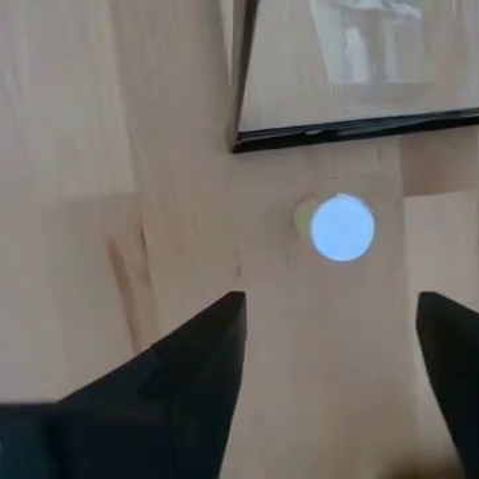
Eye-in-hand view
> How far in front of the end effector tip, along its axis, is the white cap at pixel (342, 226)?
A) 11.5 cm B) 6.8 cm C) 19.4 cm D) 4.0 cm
B
